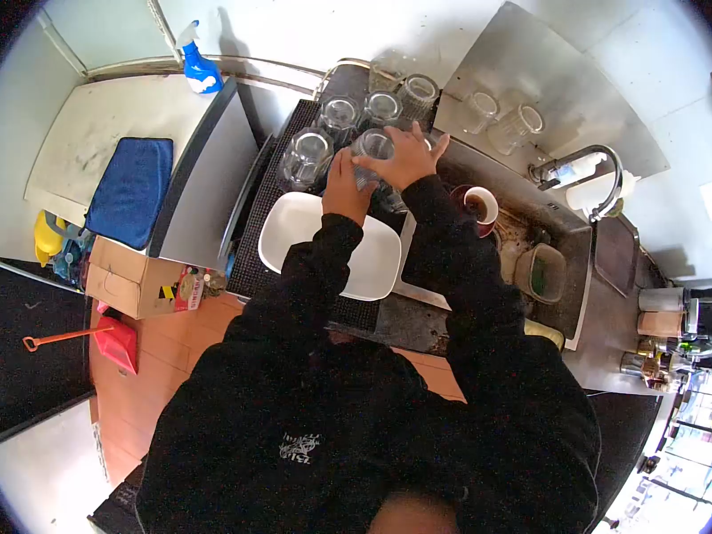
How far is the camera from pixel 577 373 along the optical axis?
0.54 metres

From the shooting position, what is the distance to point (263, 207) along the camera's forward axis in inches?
18.81

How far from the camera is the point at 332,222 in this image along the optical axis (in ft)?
1.32

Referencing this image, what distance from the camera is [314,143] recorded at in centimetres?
41.3

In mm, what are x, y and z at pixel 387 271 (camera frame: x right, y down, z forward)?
(56, 8, 481)

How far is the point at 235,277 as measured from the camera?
0.46 meters

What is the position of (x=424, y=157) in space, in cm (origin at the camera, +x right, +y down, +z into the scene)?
(9.6, -15.7, 36.0)

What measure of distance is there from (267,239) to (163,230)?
0.34 metres

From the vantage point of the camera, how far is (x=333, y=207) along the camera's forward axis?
0.41m

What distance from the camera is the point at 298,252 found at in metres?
0.39

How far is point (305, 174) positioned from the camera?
1.388ft

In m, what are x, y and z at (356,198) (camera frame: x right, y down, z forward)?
(0.000, -0.103, 0.402)

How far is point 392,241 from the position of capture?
1.603 ft
